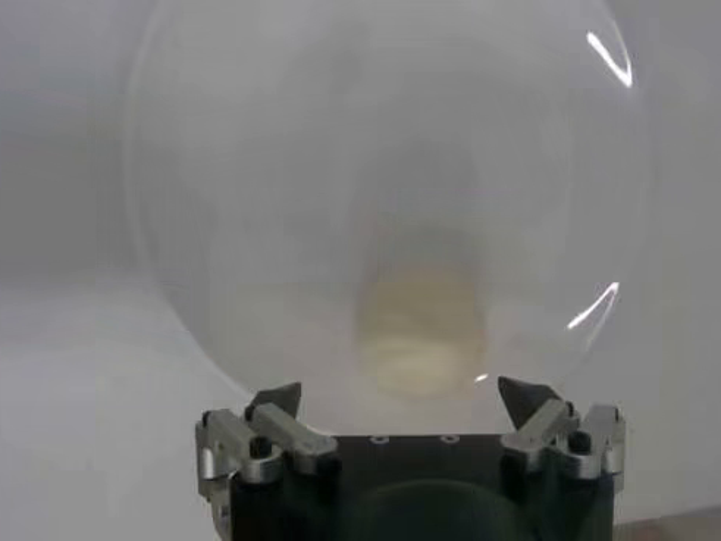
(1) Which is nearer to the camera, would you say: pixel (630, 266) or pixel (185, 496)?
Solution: pixel (185, 496)
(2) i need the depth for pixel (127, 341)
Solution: 26.8 centimetres
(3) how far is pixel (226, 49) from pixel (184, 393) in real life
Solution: 18.8 centimetres
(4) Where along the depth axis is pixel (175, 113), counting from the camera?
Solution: 24.8 centimetres
